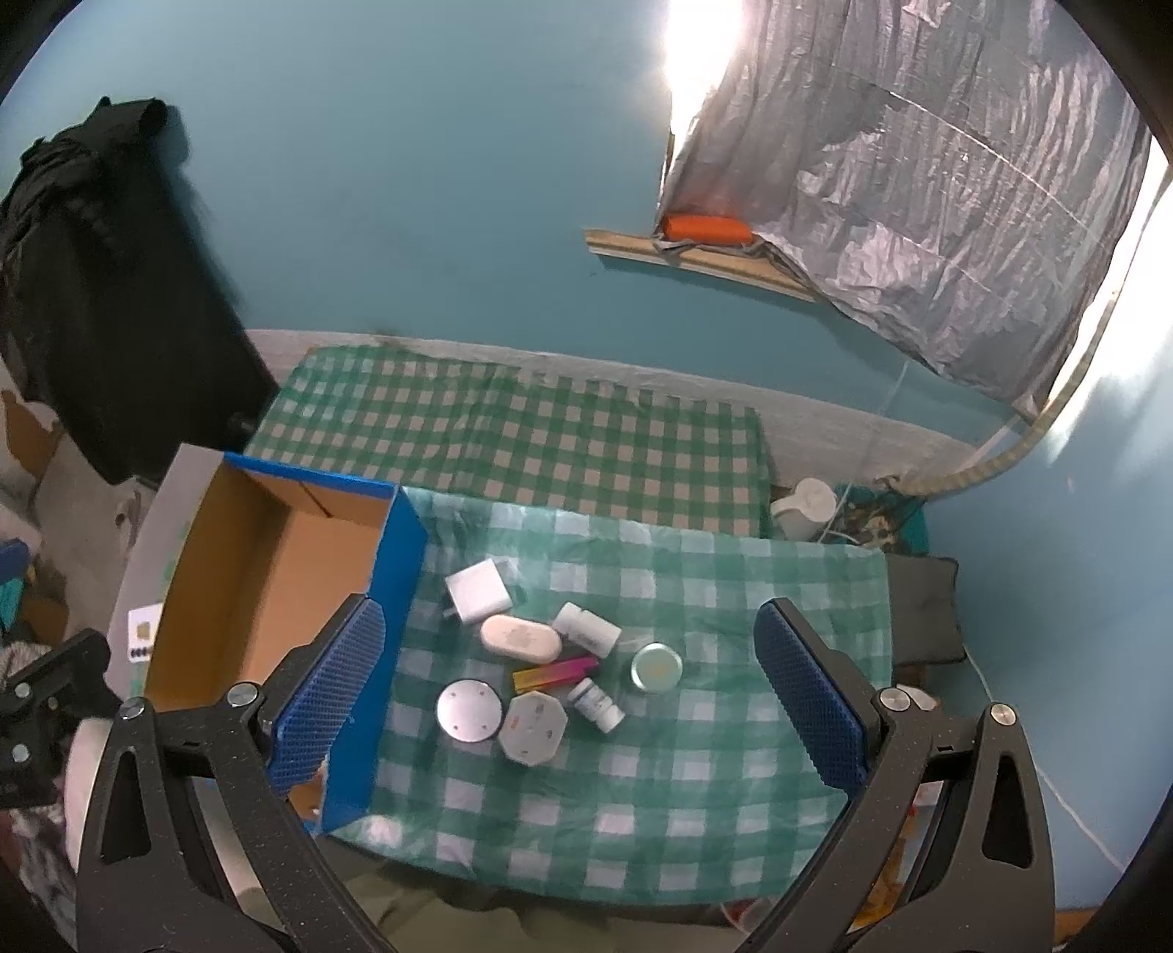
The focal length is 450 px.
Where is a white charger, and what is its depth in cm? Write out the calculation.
Position in the image: (478, 589)
Edges: (466, 568), (488, 617)
Apparent span = √((488 − 466)² + (617 − 568)²) = 54 px
Actual span ≈ 5.1 cm
Distance from the camera = focal length × actual span / apparent span = 450 × 5.1 / 54 = 42.5 cm
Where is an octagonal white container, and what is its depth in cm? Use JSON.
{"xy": [533, 729], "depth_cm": 34.9}
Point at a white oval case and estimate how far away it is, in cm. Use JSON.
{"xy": [520, 637], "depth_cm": 38.6}
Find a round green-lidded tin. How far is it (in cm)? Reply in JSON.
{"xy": [656, 667], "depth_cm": 34.1}
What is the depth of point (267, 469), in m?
0.378
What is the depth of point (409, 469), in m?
0.894
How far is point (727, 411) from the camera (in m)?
0.956
